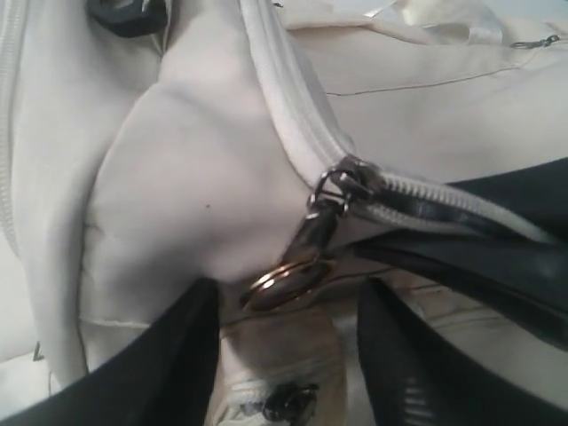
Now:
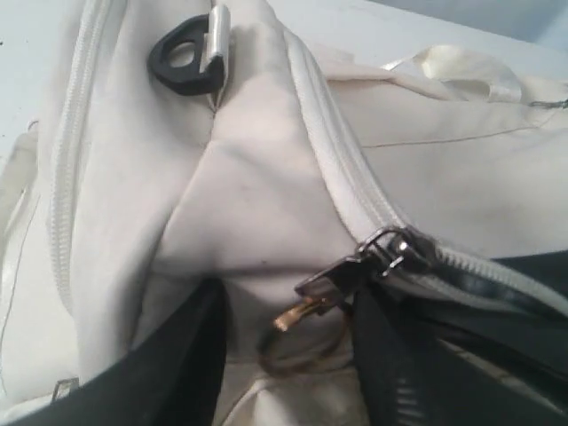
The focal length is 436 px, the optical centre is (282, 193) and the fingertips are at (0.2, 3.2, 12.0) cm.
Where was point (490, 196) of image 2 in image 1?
[470, 139]
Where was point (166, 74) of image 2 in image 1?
[104, 15]
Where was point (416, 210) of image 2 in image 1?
[390, 153]
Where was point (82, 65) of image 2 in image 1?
[13, 10]
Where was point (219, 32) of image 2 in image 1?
out of view
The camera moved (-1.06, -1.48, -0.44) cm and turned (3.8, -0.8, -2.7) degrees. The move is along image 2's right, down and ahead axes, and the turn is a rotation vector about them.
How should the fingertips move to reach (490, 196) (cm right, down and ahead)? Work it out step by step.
In image 1: (470, 139)
Lens distortion: small
With the camera's turn undone = (470, 139) rotated by (-3.8, 0.8, 2.7) degrees = (478, 177)
Disparity in y = 177 - 196 = -19 px
Pixels from centre = 177 - 193 = -16 px
Depth = (focal length × move down - pixels from centre × move ahead) / disparity = (436 × (-1.48) - (-16) × (-0.44)) / (-19) = (-645.28 - 7.04) / (-19) = -652.32 / (-19) = 34.3 cm
Right of the camera ≈ 16.2 cm
Down from the camera ≈ 0.2 cm
From the fingertips = (right, down, depth) - fingertips = (16.2, 0.2, 34.3) - (0.2, 3.2, 12.0) = (16.0, -3.0, 22.3) cm
Between the fingers? no
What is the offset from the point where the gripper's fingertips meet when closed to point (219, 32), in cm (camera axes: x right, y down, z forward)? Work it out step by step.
In image 1: out of view, so can't triangulate
Depth ≈ 15.4 cm
Right of the camera = (x - centre x) × depth / focal length = (219 - 282) × 15.4 / 436 = -2.2 cm
Down from the camera = (y - centre y) × depth / focal length = (32 - 193) × 15.4 / 436 = -5.7 cm
From the fingertips = (right, down, depth) - fingertips = (-2.2, -5.7, 15.4) - (0.2, 3.2, 12.0) = (-2.4, -8.9, 3.4) cm
Between the fingers? no
